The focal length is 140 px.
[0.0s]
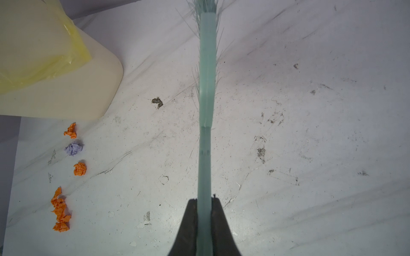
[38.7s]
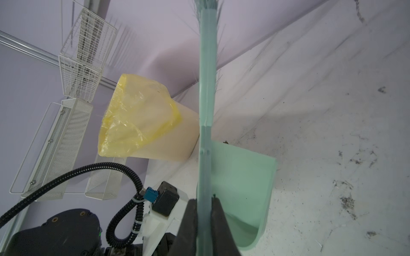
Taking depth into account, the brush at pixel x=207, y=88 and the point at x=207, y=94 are 3 millimeters apart.
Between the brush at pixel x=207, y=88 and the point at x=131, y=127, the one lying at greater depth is the point at x=131, y=127.
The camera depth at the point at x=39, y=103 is 561 millimeters.
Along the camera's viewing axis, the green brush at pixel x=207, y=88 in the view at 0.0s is 88 millimeters out.
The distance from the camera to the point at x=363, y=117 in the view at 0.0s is 241 millimeters.
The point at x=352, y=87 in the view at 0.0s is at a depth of 250 millimeters.
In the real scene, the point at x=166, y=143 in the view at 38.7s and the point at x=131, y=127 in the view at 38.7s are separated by 118 millimeters, point to point.
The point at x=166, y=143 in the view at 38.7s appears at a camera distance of 434 millimeters.
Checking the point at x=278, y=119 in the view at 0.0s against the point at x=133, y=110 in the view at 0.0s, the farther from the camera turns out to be the point at x=133, y=110 in the view at 0.0s.
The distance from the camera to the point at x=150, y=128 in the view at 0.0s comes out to 347 millimeters.
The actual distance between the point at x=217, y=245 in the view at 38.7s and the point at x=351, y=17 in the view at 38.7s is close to 424 millimeters.
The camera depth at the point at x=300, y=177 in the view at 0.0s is 256 millimeters.
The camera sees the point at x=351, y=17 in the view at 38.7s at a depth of 273 millimeters.
